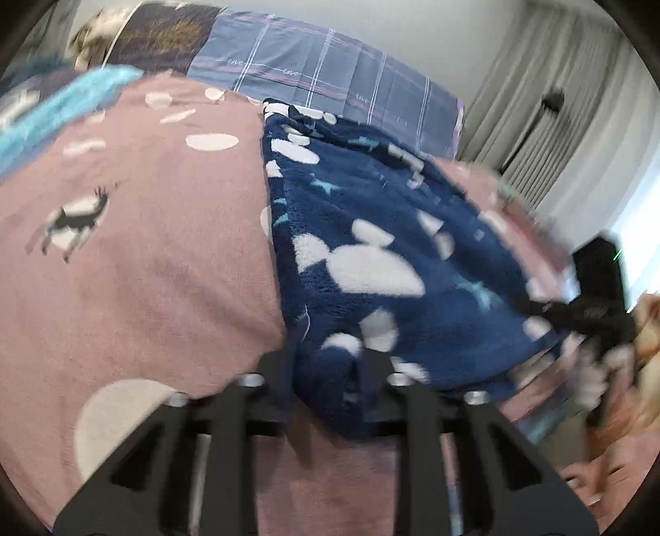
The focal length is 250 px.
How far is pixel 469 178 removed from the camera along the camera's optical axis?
87.2 centimetres

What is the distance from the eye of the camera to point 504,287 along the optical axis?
192 mm

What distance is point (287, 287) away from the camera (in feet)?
0.44

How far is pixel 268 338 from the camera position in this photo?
0.12 meters

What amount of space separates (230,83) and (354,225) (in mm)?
993

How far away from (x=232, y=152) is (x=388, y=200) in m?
0.17

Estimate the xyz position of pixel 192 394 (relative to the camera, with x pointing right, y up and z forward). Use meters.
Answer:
(-0.055, -0.053, 0.086)

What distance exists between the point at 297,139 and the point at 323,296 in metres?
0.26

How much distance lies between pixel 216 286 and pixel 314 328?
5.9 cm

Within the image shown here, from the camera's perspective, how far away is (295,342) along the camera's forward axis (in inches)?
4.11

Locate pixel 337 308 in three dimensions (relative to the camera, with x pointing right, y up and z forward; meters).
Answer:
(0.006, -0.019, 0.117)

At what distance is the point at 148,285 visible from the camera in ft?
0.35

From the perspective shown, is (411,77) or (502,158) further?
(502,158)

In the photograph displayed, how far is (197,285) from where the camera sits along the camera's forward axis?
121mm

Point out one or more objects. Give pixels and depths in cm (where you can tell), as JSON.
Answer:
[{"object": "grey-blue checked pillow", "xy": [330, 78], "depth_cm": 90.1}, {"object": "small deer", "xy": [78, 220]}]

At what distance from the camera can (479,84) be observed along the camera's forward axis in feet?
3.90

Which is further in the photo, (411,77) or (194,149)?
(411,77)

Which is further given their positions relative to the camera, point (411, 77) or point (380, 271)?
point (411, 77)
